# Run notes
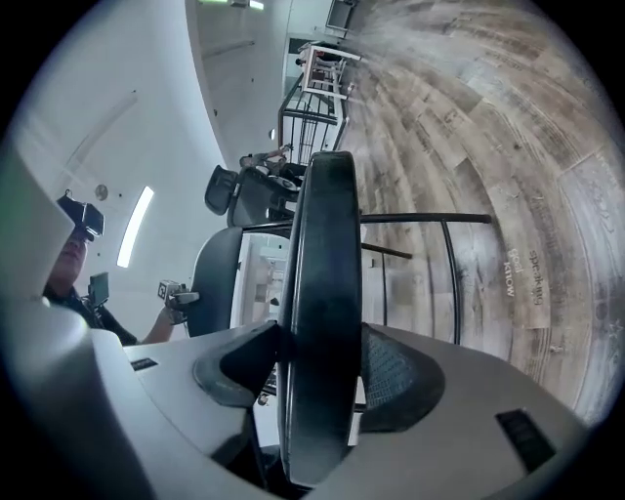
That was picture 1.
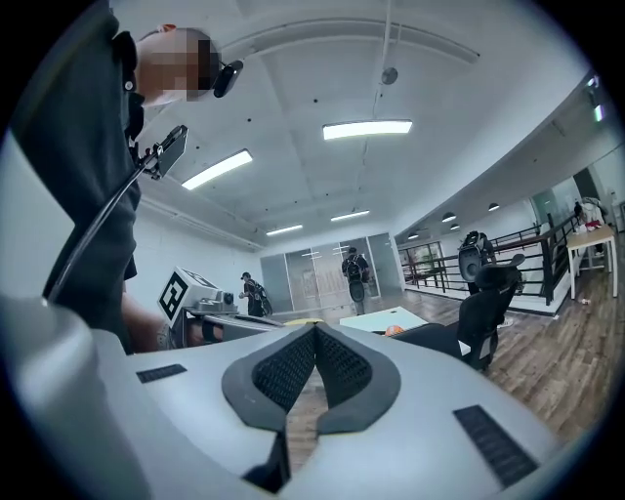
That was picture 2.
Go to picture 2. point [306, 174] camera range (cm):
331.2
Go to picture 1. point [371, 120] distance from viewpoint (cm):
100.0
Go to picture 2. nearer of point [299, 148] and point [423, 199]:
point [299, 148]
